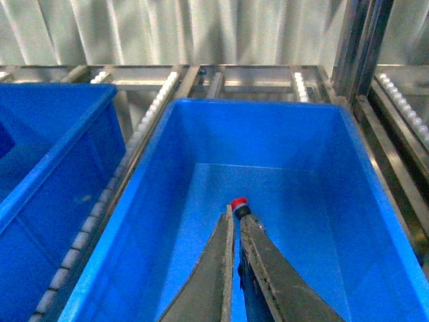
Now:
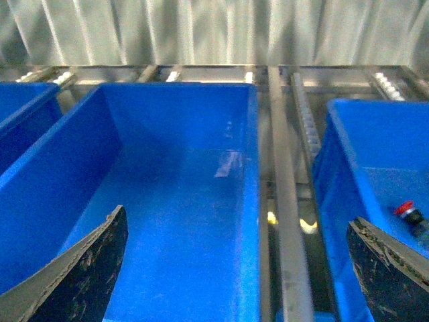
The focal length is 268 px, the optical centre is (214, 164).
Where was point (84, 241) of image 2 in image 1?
on the gripper
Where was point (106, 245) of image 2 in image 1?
on the gripper
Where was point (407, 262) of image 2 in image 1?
on the gripper
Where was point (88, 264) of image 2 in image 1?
on the gripper
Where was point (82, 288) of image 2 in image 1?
on the gripper
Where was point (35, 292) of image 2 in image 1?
on the gripper
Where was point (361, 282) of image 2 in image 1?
on the gripper
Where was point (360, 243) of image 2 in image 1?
on the gripper
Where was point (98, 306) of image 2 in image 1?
on the gripper
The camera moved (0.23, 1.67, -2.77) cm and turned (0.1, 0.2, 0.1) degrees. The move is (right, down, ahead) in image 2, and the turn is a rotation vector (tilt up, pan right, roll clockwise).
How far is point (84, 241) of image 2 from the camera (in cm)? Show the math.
Same point in image 1: it moves with the camera, so can't triangulate
Depth ≈ 8.0 cm
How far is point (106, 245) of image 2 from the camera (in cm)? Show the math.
Same point in image 1: it moves with the camera, so can't triangulate
Depth ≈ 8.2 cm
